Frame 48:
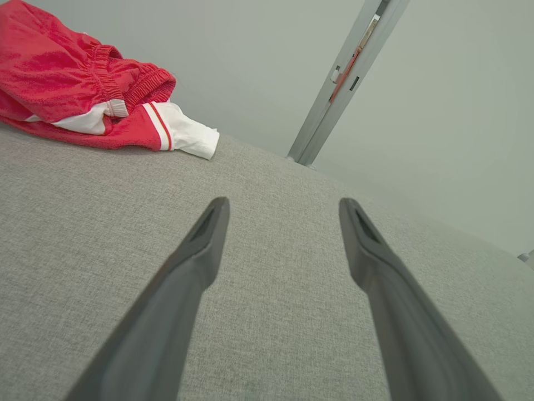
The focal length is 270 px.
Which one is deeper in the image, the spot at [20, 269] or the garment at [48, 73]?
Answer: The garment at [48, 73], it's more distant.
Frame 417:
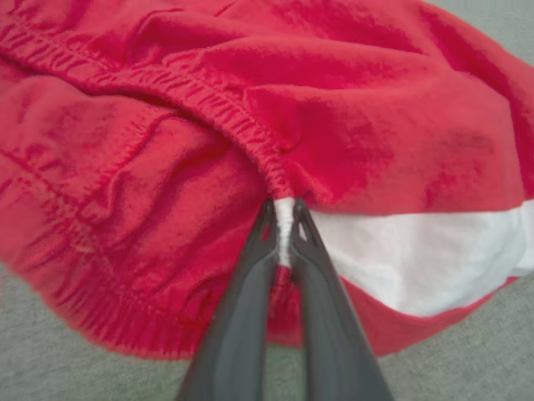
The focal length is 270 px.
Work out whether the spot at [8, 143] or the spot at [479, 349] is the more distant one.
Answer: Farther: the spot at [479, 349]
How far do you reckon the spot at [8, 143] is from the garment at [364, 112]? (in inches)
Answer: Close to 4.7 inches.
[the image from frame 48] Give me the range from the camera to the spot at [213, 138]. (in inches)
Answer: 13.2 inches, roughly.
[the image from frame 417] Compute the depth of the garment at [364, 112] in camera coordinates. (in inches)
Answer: The camera is 3.6 inches from the garment at [364, 112].
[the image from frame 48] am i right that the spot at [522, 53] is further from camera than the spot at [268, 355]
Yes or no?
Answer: yes
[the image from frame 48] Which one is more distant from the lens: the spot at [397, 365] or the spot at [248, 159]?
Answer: The spot at [248, 159] sits farther back.
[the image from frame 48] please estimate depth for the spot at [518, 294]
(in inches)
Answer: I'd estimate 16.0 inches.
